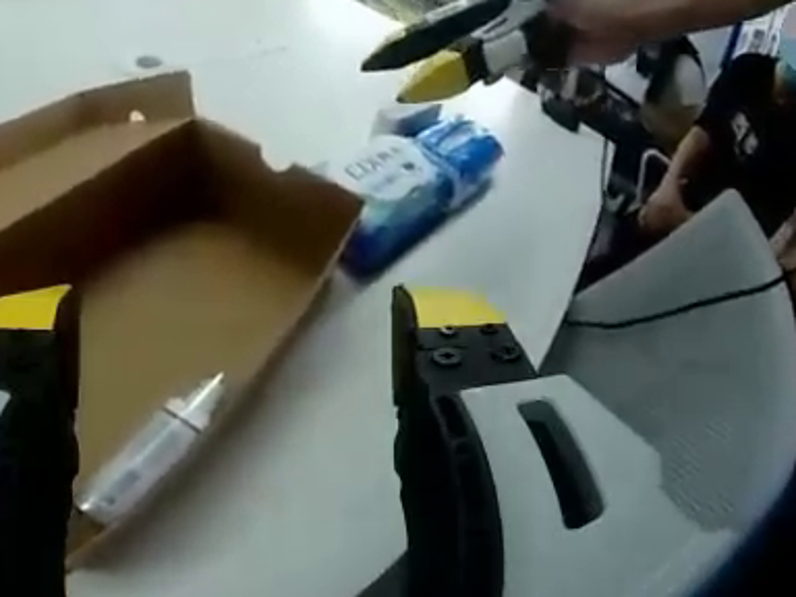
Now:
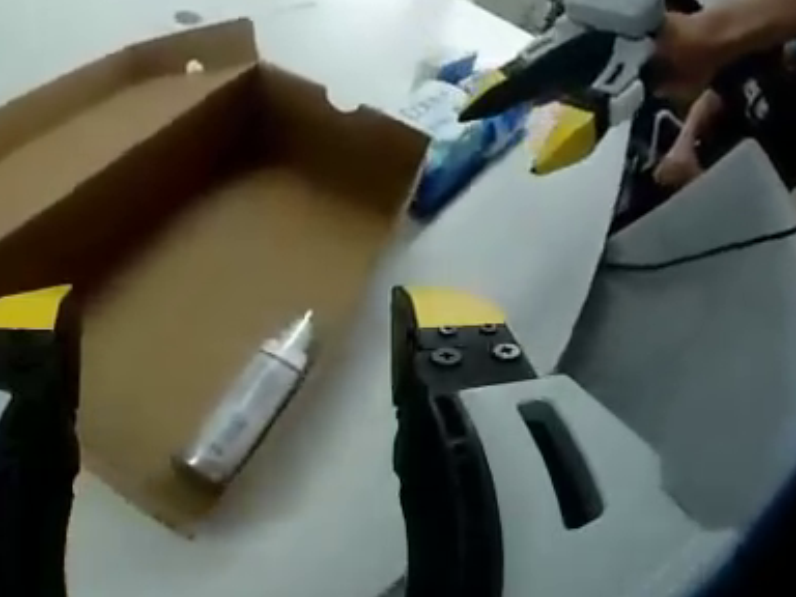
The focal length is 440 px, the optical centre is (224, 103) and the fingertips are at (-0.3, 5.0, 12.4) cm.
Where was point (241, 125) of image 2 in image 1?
[178, 178]
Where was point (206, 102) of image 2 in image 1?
[136, 156]
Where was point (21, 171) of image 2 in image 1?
out of view
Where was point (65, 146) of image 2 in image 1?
[6, 189]
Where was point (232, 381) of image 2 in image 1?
[132, 436]
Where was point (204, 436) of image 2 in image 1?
[98, 485]
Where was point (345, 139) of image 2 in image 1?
[279, 199]
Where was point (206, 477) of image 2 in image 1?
[98, 521]
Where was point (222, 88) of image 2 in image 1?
[154, 142]
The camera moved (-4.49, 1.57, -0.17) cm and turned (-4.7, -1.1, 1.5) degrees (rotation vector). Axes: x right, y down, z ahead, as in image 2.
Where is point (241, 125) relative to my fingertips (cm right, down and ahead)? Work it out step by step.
Match in image 1: (178, 178)
Lens distortion: small
Without the rotation = (178, 178) rotated by (4.7, 1.1, -1.5) degrees = (188, 142)
Disparity in x = 188 - 241 = -53 px
Pixels from centre = 188 - 224 = -36 px
Depth = (focal length * move right - pixels from centre * move ahead) / disparity = (440 * (-4.49) - (-36) * (-0.17)) / (-53) = (-1975.6 - 6.12) / (-53) = -1981.72 / (-53) = 37.4 cm
Right of the camera = (x - centre x) * depth / focal length = (241 - 224) * 37.4 / 440 = 1.4 cm
Down from the camera = (y - centre y) * depth / focal length = (125 - 103) * 37.4 / 440 = 1.9 cm
Offset = (right, down, depth) - fingertips = (1.4, 1.9, 37.4) - (-0.3, 5.0, 12.4) = (1.7, -3.1, 25.0) cm
If I closed now, would that point be between the fingertips? no
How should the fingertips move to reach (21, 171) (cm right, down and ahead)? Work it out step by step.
Match in image 1: out of view, so can't triangulate
Depth by eye ~ 31.6 cm
Right of the camera ~ -15.9 cm
Down from the camera ~ 5.3 cm
Offset = (right, down, depth) - fingertips = (-15.9, 5.3, 31.6) - (-0.3, 5.0, 12.4) = (-15.6, 0.3, 19.2) cm
If I closed now, would that point be between the fingertips? no
